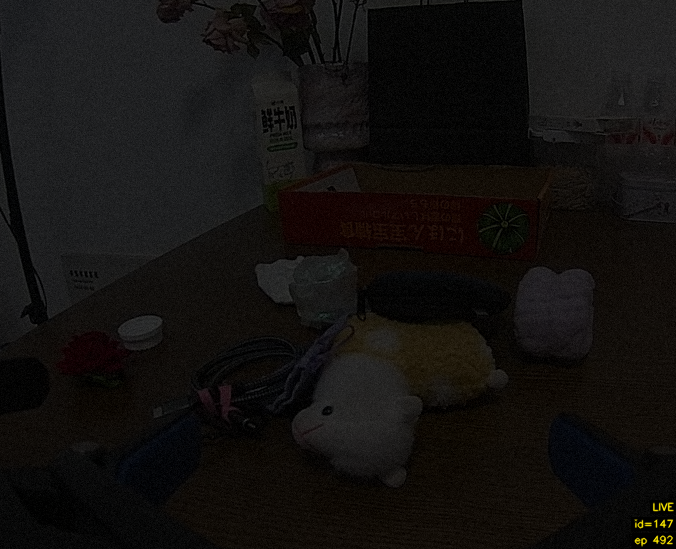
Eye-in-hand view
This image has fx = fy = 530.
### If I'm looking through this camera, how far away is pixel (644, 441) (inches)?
10.5 inches

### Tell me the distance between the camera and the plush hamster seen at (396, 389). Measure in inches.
10.8 inches

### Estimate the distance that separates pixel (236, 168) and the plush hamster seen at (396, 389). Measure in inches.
35.5 inches

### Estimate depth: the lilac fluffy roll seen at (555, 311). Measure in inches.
13.6 inches

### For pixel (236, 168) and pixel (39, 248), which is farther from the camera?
pixel (39, 248)

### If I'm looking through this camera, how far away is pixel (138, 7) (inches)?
41.4 inches

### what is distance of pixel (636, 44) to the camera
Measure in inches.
28.6 inches

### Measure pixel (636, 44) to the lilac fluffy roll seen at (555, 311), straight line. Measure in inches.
25.8 inches

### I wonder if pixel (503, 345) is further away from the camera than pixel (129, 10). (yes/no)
no

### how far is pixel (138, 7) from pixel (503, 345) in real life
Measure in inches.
43.4 inches

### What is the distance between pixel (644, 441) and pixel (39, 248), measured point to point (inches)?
63.1 inches

